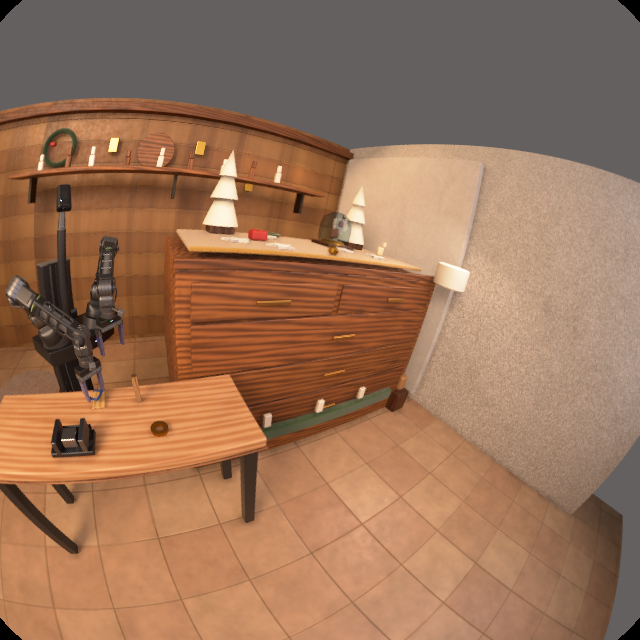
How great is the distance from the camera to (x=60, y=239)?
2.572 feet

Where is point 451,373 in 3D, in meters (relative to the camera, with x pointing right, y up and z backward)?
(1.271, -0.517, -2.296)

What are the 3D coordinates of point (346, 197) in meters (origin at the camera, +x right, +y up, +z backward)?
(0.349, 1.612, -3.204)

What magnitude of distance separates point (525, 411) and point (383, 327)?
1493 millimetres

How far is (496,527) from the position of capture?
1.19m

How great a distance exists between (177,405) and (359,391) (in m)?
1.38

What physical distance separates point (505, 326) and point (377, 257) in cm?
125.0

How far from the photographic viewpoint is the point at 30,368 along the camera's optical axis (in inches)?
58.20

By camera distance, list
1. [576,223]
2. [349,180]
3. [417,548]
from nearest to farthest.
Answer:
[417,548], [576,223], [349,180]

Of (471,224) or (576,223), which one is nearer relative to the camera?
(576,223)

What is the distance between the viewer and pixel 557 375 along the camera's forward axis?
145.4 centimetres

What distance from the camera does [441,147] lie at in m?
2.10

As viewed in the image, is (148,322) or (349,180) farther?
(349,180)

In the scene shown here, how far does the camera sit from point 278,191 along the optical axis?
291.2cm

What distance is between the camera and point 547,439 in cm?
146.6

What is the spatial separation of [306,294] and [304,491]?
124.9 centimetres

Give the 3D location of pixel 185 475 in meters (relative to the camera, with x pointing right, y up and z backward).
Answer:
(-0.864, -0.999, -1.336)

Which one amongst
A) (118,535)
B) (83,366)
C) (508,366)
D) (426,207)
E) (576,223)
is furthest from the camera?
(426,207)

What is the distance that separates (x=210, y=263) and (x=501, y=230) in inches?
87.00

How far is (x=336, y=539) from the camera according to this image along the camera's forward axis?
1.16 meters

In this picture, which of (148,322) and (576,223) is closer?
(576,223)

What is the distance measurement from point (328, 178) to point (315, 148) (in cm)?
45.9

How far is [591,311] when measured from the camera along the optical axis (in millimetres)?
1212
